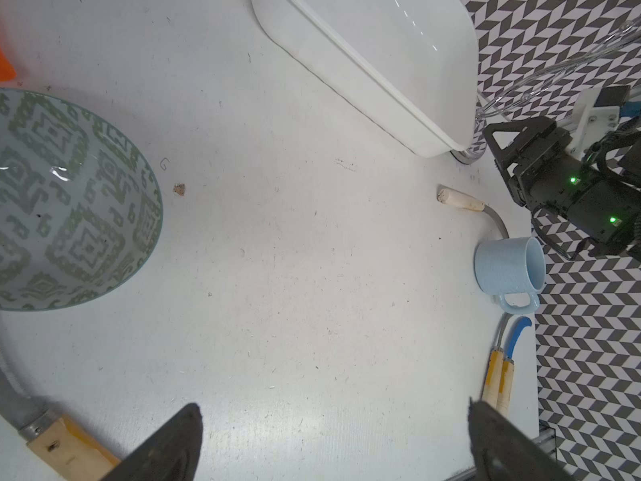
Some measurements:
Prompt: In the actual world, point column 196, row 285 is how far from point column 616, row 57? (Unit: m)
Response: 0.840

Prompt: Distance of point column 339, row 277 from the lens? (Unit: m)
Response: 0.339

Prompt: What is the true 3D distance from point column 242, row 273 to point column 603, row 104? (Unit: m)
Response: 0.444

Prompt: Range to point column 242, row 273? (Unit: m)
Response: 0.272

